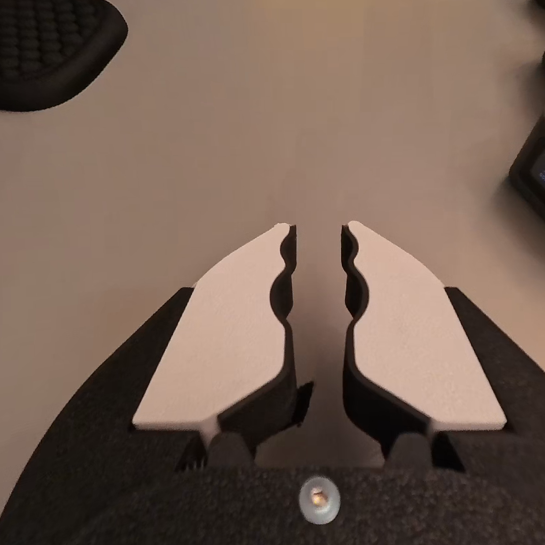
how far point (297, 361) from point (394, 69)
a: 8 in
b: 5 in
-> a
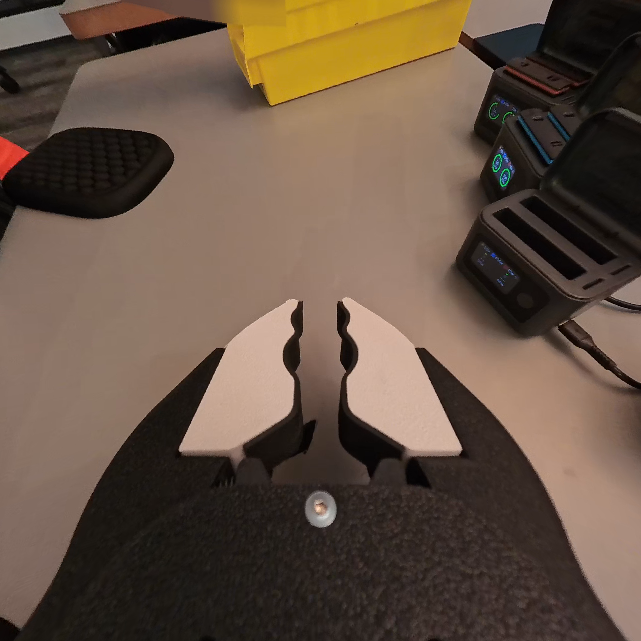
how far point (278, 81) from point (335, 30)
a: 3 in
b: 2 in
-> a
